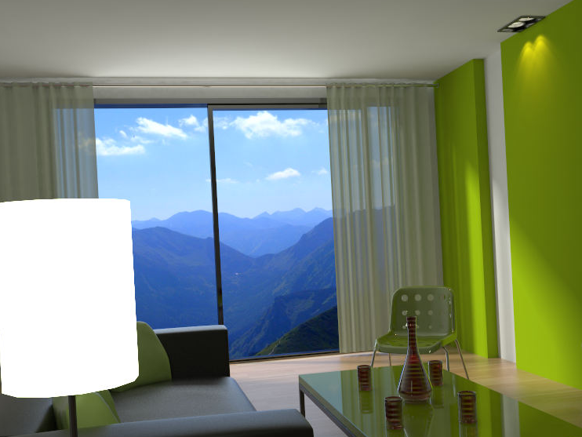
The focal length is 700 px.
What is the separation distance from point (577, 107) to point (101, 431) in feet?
12.7

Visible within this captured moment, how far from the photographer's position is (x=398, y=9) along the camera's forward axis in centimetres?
468

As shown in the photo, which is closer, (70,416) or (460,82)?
(70,416)

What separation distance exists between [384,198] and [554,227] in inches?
81.2

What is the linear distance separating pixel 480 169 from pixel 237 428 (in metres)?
4.67

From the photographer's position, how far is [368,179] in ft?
21.8

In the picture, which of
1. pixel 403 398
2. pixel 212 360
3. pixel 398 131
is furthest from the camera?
pixel 398 131

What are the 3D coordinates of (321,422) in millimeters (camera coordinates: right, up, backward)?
(191, -1255, -4240)

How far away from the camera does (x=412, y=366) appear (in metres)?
3.19

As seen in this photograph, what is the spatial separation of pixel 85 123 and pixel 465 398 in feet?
14.8

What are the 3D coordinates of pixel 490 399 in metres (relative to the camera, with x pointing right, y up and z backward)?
(0.93, -0.84, -3.17)

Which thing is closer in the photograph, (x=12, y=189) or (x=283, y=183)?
(x=12, y=189)

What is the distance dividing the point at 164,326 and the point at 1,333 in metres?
11.2

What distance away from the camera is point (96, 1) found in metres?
4.32

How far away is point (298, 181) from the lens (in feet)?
42.1

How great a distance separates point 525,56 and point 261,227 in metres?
8.03

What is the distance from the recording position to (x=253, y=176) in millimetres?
12818

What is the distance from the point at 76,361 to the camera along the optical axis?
1413 mm

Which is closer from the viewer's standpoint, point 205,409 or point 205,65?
point 205,409

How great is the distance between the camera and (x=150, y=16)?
4621 mm

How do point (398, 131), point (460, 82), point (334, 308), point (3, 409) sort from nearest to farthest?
point (3, 409) < point (460, 82) < point (398, 131) < point (334, 308)

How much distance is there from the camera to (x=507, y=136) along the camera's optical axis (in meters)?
5.54

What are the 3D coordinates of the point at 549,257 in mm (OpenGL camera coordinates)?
(1887, -286, -5003)
